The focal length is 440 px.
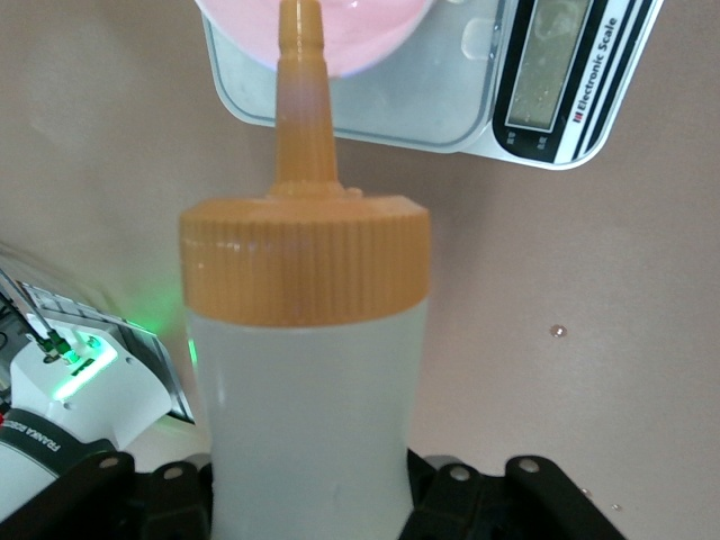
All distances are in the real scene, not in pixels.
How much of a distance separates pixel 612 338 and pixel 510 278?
77 millimetres

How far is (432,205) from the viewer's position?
0.273 m

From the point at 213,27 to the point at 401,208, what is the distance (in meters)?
0.132

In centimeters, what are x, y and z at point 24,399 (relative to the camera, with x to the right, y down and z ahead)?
(-39.0, 14.8, 49.7)

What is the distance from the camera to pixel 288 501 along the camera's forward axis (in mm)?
84

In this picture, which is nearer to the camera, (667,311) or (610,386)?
(667,311)

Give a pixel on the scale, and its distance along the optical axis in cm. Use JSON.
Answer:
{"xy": [563, 79], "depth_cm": 18.8}

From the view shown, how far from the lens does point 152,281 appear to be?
1.465ft

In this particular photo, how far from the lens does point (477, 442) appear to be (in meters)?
0.400

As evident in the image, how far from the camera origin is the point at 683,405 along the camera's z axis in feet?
0.956

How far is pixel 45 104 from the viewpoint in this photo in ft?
1.150

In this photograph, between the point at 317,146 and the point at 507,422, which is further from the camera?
the point at 507,422

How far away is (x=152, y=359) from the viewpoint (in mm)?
555

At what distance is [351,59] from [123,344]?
1.676ft

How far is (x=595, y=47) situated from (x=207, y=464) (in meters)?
0.208

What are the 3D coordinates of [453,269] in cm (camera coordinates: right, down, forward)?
(6.2, -0.2, 29.6)

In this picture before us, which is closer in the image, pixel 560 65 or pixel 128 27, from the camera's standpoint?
pixel 560 65

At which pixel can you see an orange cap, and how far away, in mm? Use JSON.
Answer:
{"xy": [305, 264], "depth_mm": 68}

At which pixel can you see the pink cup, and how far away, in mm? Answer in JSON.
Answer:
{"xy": [350, 27], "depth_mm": 190}

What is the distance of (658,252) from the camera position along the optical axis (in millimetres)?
238
